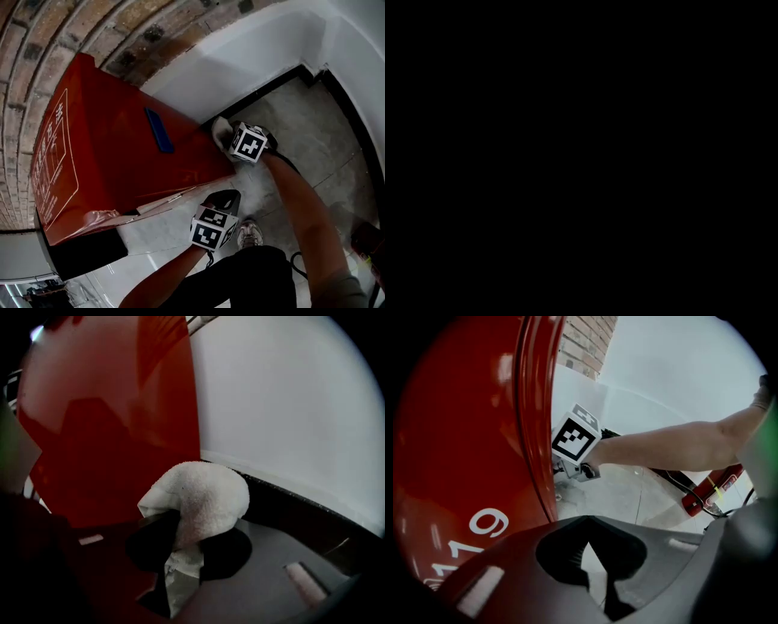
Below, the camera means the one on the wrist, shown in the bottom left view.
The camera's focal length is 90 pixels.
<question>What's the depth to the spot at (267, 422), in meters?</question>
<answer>0.079m</answer>
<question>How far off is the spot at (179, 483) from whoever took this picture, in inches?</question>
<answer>3.6in</answer>
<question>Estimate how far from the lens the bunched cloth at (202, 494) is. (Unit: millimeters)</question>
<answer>78mm</answer>
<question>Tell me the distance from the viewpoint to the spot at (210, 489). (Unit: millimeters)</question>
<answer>76mm</answer>
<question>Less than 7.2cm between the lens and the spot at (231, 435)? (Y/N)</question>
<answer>N</answer>
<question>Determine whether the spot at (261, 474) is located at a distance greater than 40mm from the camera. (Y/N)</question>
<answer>Y</answer>
